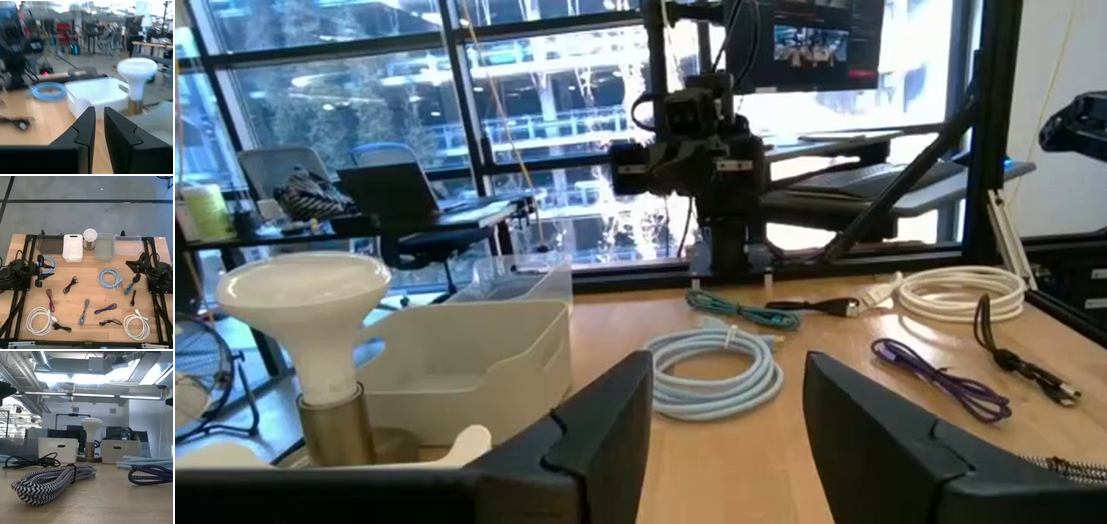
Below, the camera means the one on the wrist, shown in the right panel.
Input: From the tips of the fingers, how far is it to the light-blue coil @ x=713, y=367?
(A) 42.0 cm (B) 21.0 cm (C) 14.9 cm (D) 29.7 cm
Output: (A)
